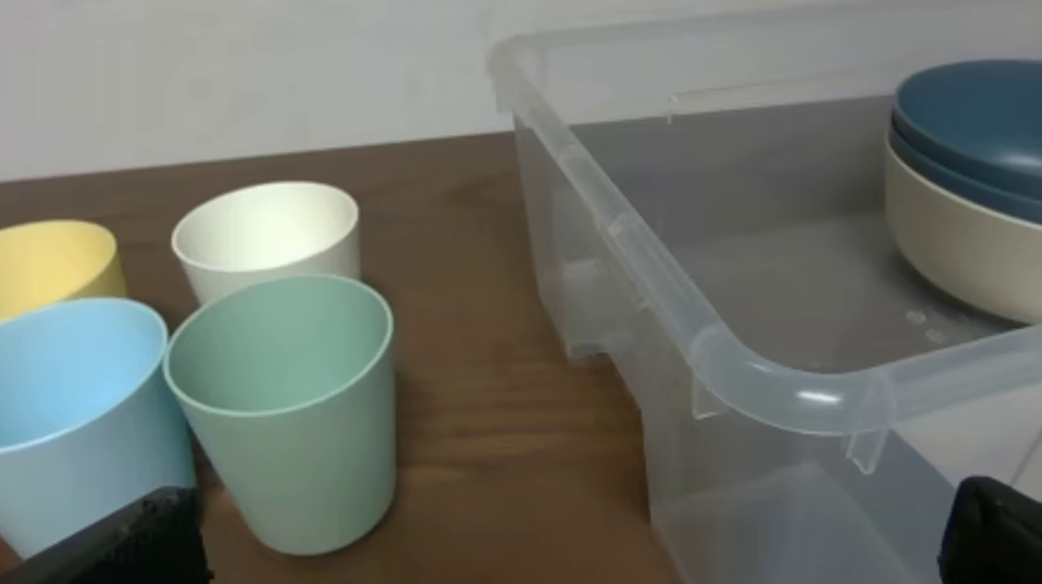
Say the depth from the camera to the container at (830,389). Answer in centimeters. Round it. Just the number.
16
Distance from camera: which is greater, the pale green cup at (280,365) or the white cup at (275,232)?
white cup
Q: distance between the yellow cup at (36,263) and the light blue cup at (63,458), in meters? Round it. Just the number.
0.14
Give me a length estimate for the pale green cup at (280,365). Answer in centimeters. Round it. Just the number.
10
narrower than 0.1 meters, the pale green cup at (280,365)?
yes
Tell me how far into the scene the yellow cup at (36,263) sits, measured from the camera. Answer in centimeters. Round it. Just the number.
34
